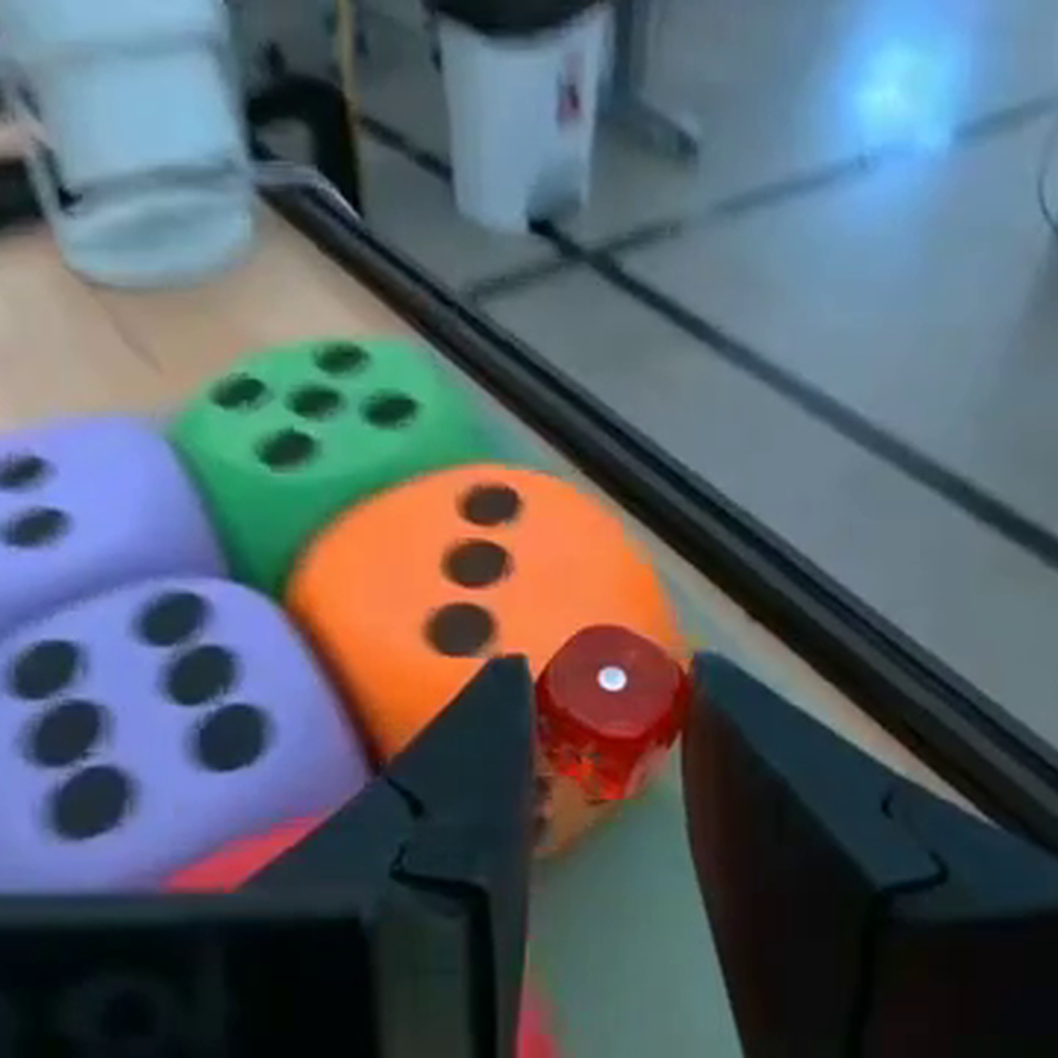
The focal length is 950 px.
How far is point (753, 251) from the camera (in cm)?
221.4
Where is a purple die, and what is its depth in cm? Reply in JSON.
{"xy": [142, 736], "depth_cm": 19.6}
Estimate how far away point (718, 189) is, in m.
2.464
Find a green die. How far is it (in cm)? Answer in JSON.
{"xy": [333, 421], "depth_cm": 27.0}
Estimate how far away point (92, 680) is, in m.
0.206
